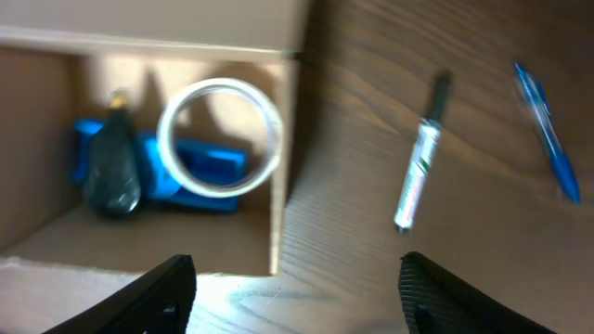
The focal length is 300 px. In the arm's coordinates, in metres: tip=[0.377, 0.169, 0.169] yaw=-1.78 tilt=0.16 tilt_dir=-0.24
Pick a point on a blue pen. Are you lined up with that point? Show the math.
Blue pen: pixel (531, 87)
Where the gripper would land: (294, 151)
Gap right in the picture ≈ 0.197 m
Gap up in the picture ≈ 0.057 m
Picture right, in the arm's axes = (cos(yaw), sin(yaw)) = (cos(-1.78), sin(-1.78)) = (-0.208, -0.978)
Picture up, in the arm's axes = (-sin(yaw), cos(yaw)) = (0.978, -0.208)
Move = gap right · picture right + gap up · picture up = 0.197 · (-0.208, -0.978) + 0.057 · (0.978, -0.208) = (0.015, -0.205) m
Goal = tip + move = (0.377, 0.169) + (0.015, -0.205) = (0.392, -0.036) m
Distance to move = √(0.015² + (-0.205)²) = 0.206 m
Lined up (within 0.02 m)? 0.206 ≥ 0.02, so no
